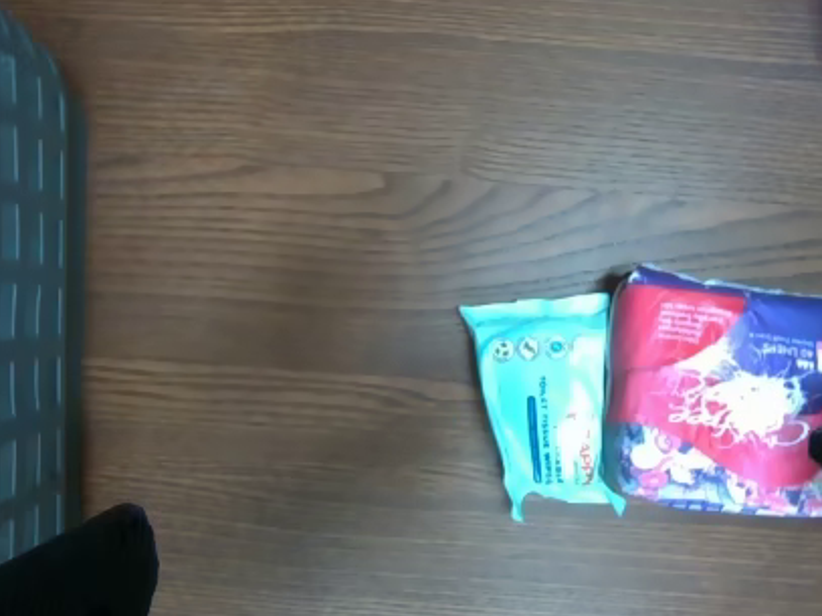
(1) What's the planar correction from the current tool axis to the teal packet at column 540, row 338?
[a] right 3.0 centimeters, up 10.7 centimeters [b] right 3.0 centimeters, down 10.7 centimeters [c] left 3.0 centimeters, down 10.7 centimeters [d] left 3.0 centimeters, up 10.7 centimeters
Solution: b
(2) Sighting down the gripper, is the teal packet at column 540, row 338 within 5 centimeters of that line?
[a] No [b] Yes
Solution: a
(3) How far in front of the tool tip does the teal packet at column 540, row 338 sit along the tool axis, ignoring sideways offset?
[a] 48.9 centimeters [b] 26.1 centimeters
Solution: b
